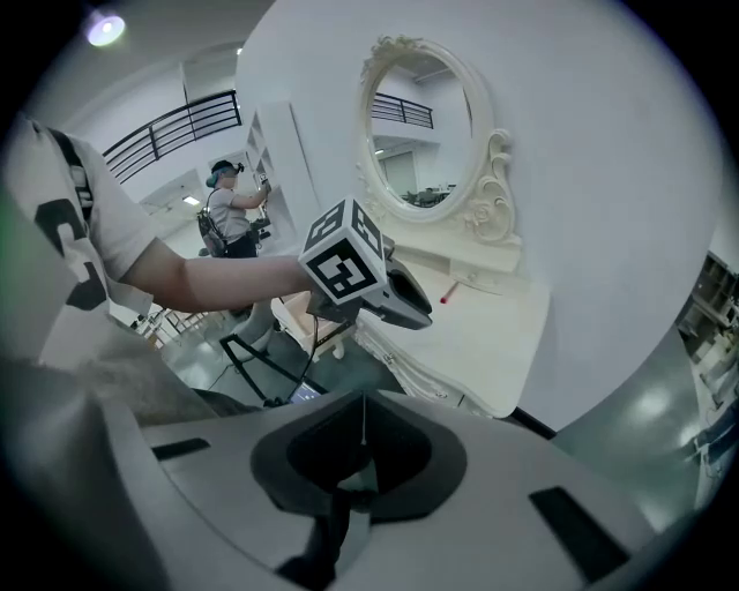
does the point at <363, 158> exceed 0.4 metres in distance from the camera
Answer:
Yep
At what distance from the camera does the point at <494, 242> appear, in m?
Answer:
0.446 metres
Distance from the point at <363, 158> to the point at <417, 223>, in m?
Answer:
0.390 metres
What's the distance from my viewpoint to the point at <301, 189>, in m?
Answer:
1.157 metres
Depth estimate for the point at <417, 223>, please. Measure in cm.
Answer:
64.0 centimetres
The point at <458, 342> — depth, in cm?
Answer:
34.0 centimetres
